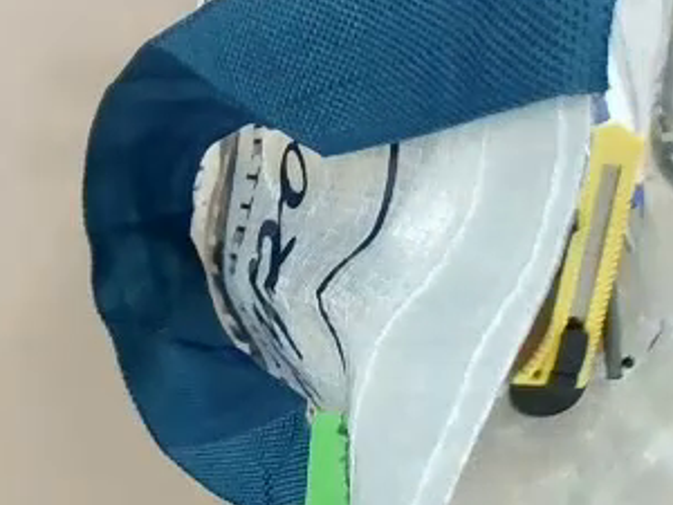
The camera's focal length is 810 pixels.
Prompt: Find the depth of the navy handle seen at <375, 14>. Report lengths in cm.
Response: 11.3

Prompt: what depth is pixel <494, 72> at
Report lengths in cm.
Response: 10.6

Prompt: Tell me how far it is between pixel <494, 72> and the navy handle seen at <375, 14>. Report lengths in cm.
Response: 2.0

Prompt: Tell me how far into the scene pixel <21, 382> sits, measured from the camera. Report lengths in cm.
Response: 38.1

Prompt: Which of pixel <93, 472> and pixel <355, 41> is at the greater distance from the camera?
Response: pixel <93, 472>

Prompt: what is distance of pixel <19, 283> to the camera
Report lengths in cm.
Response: 37.5

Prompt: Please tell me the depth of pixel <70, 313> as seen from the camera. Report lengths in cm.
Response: 37.8

